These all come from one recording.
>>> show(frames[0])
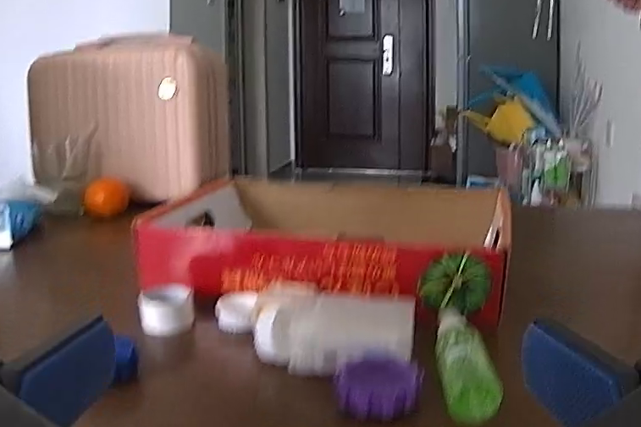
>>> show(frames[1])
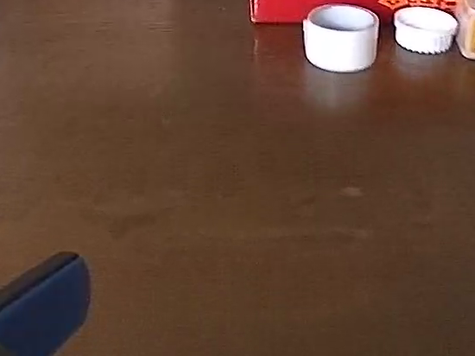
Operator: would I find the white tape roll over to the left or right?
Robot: right
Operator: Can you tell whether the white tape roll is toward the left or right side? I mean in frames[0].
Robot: left
